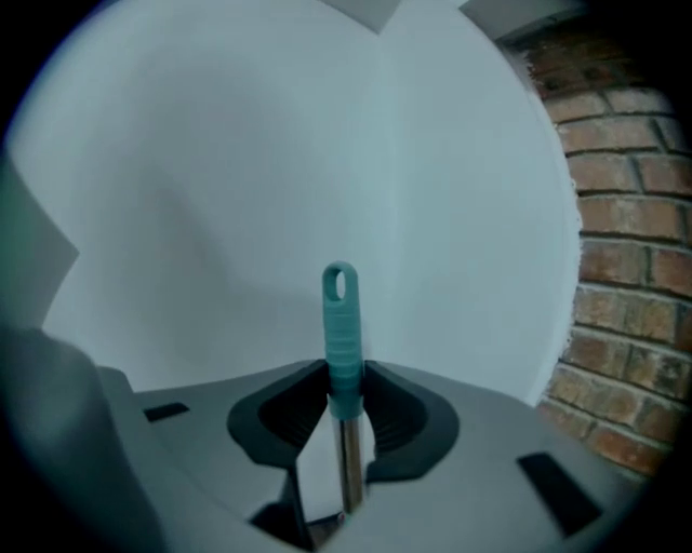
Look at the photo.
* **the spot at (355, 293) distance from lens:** 10 centimetres
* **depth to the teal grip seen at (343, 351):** 10 centimetres
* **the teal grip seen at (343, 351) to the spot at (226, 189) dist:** 16 centimetres
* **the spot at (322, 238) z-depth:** 15 centimetres
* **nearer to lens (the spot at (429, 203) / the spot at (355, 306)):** the spot at (355, 306)
